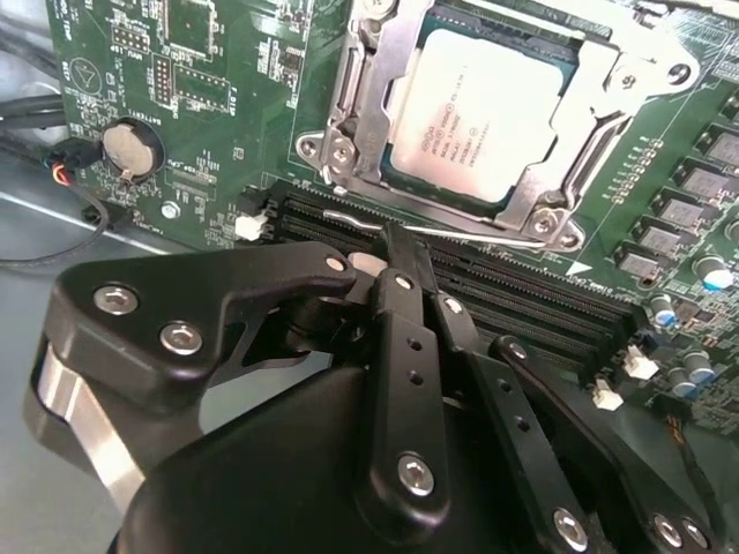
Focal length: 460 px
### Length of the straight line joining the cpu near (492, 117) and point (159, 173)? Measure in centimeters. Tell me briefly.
The cpu near (492, 117) and point (159, 173) are 12.9cm apart.

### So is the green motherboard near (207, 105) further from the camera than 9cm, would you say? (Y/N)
Y

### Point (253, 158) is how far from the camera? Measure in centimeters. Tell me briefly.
Seen from the camera, point (253, 158) lies at a depth of 16.7cm.

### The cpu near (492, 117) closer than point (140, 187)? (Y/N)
Y

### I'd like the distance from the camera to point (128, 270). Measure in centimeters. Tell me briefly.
Looking through the camera, point (128, 270) is about 7.6cm away.

